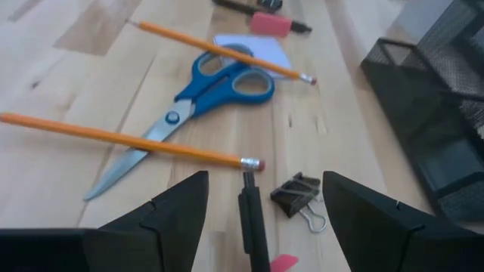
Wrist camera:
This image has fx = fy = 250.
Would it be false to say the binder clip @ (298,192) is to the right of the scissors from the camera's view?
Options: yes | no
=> no
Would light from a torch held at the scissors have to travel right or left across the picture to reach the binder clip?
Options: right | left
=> right
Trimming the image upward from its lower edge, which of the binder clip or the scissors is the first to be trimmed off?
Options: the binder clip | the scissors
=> the binder clip
